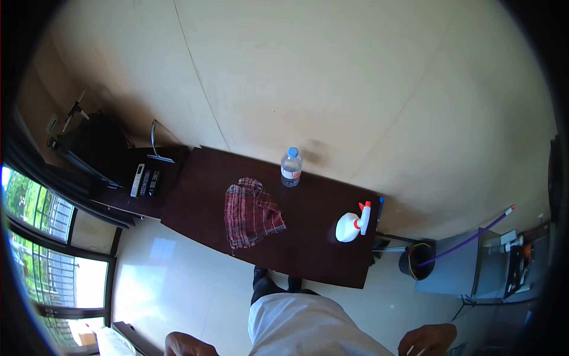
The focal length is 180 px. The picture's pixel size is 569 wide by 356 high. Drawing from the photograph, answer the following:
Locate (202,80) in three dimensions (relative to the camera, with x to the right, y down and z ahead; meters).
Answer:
(-0.235, -0.291, 0.427)

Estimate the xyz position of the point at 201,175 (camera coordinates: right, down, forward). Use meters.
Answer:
(-0.375, -0.030, 0.771)

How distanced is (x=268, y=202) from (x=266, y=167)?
0.211m

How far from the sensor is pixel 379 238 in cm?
133.1

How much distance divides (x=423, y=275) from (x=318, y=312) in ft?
4.584

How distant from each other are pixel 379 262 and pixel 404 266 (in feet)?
0.842

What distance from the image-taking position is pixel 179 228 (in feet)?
2.132

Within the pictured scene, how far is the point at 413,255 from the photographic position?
44.11 inches

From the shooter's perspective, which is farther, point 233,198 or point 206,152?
point 206,152

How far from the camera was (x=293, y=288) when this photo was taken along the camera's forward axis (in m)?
1.163

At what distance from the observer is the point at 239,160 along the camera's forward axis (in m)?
0.824

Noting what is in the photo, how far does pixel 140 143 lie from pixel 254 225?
934mm

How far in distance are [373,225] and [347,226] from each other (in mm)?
210

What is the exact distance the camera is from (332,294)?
111.5 centimetres

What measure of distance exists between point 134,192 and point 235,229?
2.092 ft

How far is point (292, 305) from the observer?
16.09 inches

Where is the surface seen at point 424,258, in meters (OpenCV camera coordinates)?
(1.154, 0.628, 1.079)

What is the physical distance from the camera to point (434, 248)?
1056 millimetres

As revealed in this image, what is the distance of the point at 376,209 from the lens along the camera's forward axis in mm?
691
